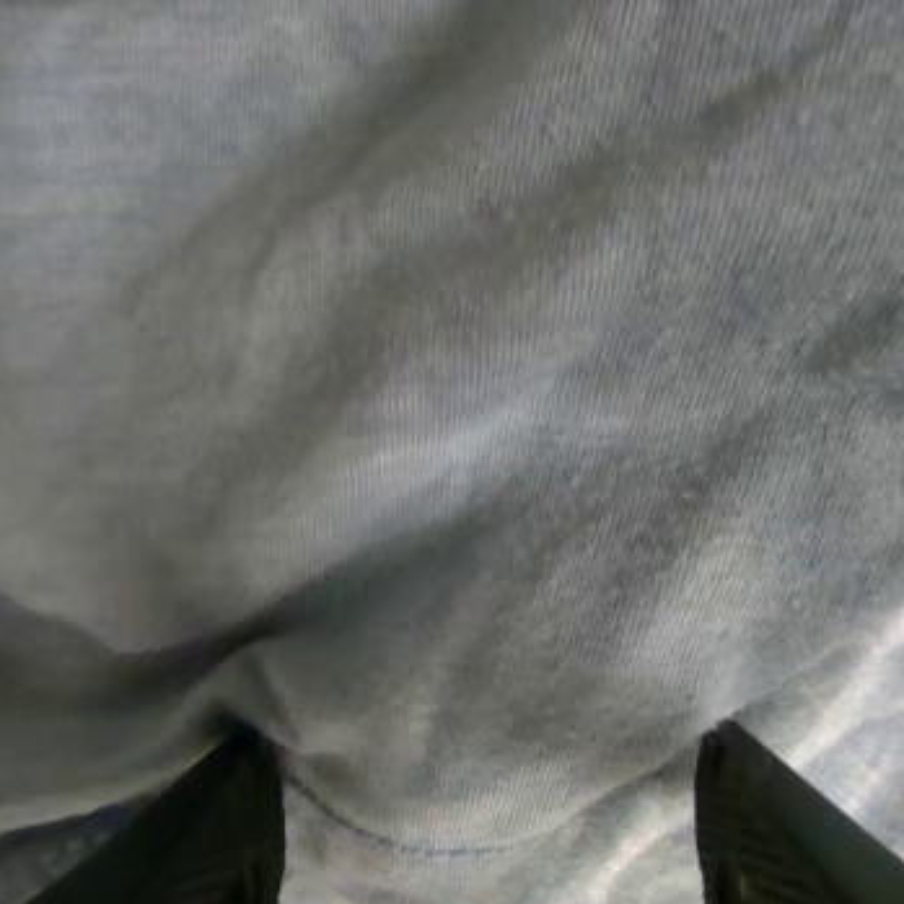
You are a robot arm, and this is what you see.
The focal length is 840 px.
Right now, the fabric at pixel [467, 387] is 4.7 cm from the gripper tips.
